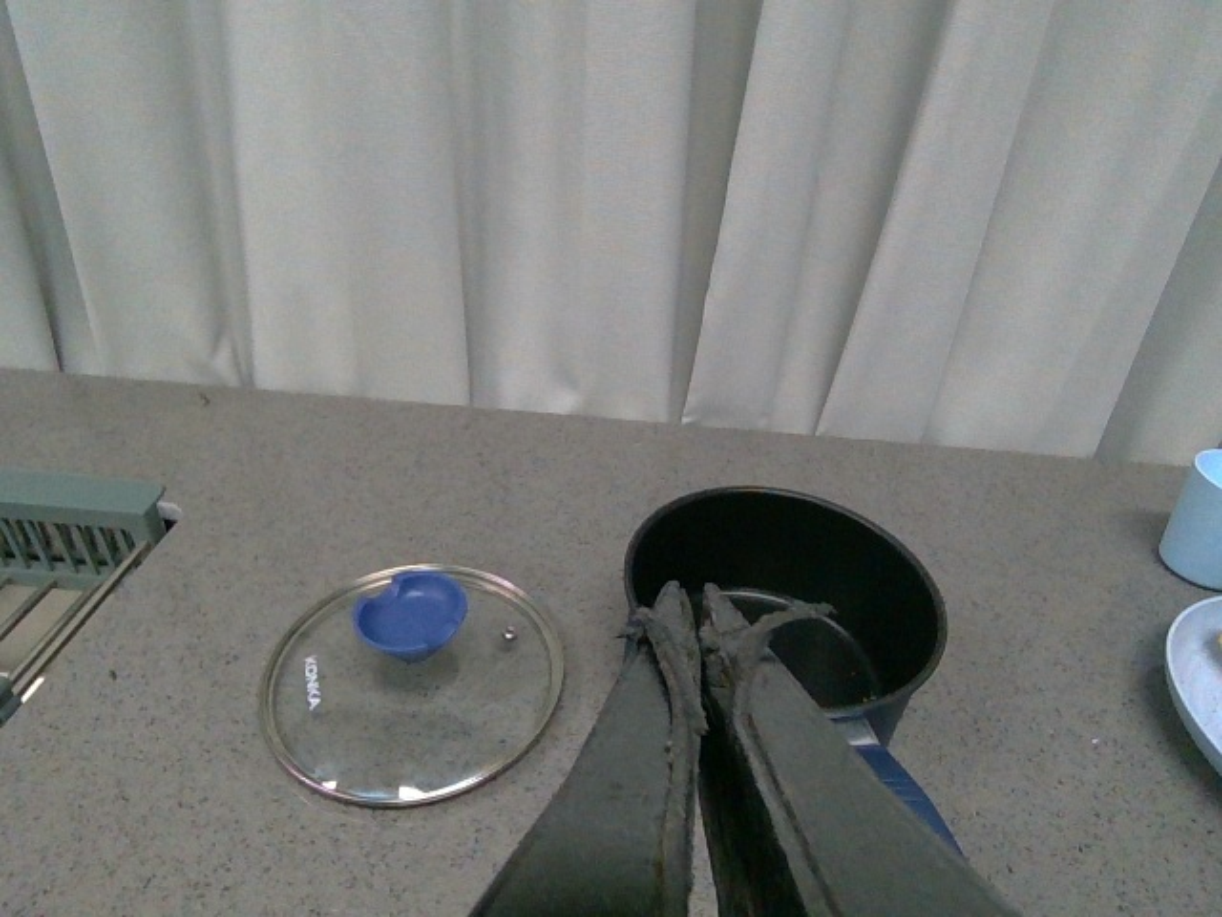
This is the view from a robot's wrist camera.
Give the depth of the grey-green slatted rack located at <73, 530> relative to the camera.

It's about 57.3 cm away.

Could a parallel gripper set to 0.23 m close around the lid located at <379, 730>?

Yep

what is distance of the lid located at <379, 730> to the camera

It's 41.1 cm away.

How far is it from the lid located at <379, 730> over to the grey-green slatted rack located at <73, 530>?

It comes to 33.9 cm.

